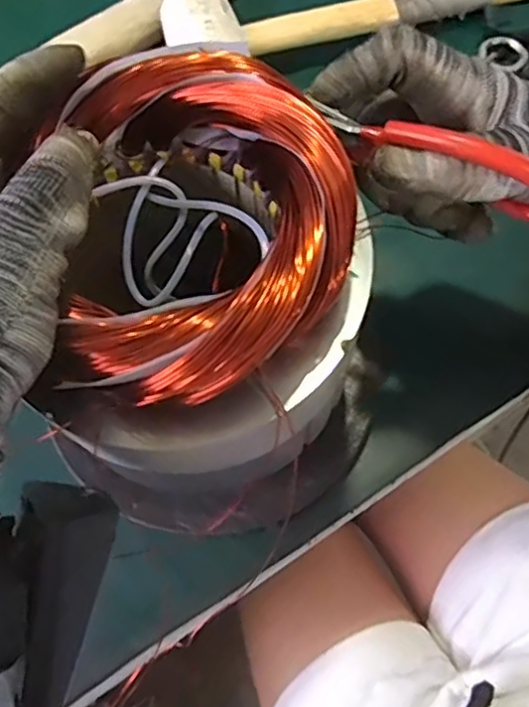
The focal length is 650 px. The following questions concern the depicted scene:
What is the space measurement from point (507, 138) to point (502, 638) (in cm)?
38.6

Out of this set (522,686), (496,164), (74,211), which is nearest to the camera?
(74,211)

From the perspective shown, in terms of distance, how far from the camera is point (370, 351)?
0.395 m

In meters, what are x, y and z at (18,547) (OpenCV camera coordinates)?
(-0.079, 0.062, 0.208)

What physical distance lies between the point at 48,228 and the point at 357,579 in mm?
452

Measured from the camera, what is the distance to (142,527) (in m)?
0.348

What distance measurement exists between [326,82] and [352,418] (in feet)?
0.609

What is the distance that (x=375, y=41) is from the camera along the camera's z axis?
0.253 metres

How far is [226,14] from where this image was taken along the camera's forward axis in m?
0.440

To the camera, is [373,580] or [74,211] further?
[373,580]

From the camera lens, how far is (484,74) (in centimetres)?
26.0

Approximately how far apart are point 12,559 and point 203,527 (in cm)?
15.6

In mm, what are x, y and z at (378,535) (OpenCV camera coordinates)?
(101, 162, 609)

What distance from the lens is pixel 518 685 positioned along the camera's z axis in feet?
1.532

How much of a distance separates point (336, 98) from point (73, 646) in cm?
22.6

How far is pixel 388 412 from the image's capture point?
383mm

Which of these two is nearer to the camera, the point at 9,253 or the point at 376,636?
the point at 9,253

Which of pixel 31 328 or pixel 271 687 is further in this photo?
pixel 271 687

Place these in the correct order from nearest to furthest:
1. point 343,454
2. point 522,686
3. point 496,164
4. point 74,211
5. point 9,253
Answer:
point 9,253, point 74,211, point 496,164, point 343,454, point 522,686

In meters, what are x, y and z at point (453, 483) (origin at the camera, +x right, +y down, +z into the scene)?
(0.164, 0.112, 0.594)

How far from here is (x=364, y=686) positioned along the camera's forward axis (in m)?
0.474

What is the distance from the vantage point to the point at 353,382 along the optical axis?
378mm

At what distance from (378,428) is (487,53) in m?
0.284
